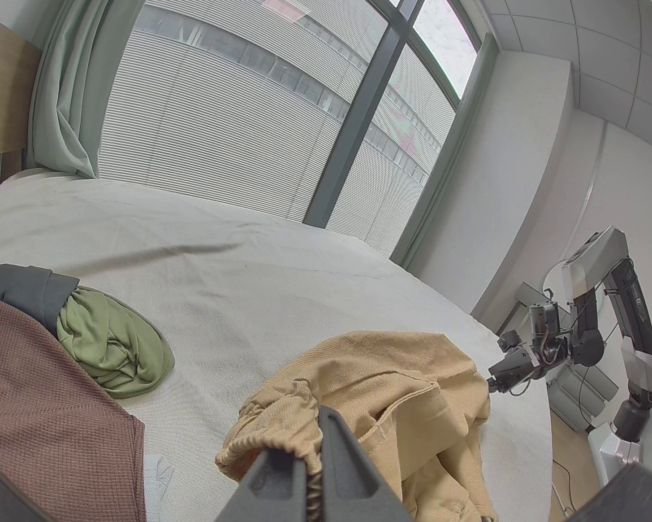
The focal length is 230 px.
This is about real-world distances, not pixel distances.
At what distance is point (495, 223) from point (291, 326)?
80.54 inches

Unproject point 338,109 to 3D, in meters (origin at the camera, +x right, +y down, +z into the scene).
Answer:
(0.094, -0.962, 1.355)

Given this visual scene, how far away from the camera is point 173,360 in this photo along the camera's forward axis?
0.663ft

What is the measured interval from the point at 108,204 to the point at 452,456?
2.942 feet

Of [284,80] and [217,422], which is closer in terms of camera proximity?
[217,422]

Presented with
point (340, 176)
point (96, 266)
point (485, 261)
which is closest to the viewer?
point (96, 266)

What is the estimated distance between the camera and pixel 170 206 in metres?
0.697

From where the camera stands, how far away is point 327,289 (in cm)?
57.5

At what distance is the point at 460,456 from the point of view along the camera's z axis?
191mm

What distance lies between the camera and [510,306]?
189.6 centimetres

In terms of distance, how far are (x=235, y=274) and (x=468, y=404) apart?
0.443 m

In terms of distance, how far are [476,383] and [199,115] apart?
51.54 inches

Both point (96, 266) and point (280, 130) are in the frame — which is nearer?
point (96, 266)

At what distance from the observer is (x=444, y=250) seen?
1.983 m

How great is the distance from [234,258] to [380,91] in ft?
4.865

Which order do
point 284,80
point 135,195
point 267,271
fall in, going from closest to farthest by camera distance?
point 267,271 → point 135,195 → point 284,80

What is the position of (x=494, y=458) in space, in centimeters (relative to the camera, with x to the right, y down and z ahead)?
(27.5, 29.6, 23.8)

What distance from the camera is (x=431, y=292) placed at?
1.123 metres

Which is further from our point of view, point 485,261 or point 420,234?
point 420,234

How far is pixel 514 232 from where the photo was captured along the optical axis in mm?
1606

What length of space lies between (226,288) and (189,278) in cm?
6.6

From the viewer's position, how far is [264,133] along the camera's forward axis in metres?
1.137

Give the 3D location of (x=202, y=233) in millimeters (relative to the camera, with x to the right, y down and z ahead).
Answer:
(-328, -80, 574)
